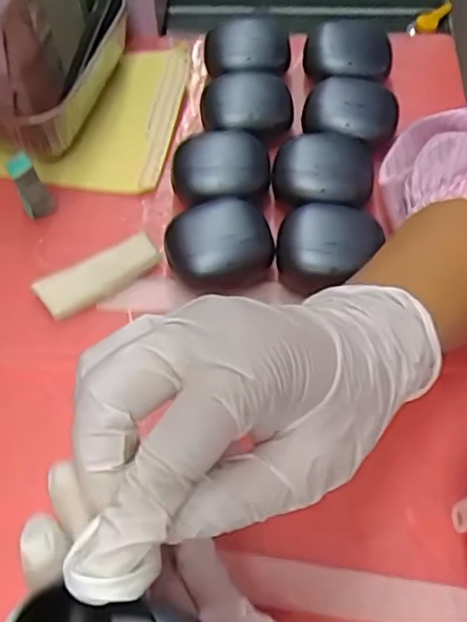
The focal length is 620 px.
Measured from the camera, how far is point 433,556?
0.918ft

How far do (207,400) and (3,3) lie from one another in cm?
25.7

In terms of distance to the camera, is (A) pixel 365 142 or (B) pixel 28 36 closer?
(B) pixel 28 36

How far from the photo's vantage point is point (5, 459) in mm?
302

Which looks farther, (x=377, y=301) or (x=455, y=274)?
(x=455, y=274)

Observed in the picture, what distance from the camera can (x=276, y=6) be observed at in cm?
48.0

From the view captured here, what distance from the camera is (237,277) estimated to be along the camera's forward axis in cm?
33.8

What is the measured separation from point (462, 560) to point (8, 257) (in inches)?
11.06

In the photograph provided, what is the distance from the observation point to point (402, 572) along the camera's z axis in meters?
0.28

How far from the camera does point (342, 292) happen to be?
0.830ft

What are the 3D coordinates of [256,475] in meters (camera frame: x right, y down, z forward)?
(0.007, 0.050, 0.188)

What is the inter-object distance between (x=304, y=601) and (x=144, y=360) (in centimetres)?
14.8

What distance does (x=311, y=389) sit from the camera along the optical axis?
0.19m

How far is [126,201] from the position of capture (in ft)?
1.24

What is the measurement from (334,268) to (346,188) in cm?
5.6

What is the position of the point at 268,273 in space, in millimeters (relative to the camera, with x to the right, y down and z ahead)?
(19, -21, 348)

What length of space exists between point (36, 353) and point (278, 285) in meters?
0.14

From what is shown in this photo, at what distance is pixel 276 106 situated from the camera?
384 millimetres

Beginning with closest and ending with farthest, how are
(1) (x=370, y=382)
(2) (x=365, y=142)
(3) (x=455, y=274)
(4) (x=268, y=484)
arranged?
(4) (x=268, y=484) → (1) (x=370, y=382) → (3) (x=455, y=274) → (2) (x=365, y=142)

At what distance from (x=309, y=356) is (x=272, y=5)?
0.38m

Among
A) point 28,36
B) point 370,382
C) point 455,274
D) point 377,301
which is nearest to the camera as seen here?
point 370,382

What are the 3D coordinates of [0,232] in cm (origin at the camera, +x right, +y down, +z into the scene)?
(-13.9, -4.7, 36.8)

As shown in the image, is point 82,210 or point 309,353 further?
point 82,210
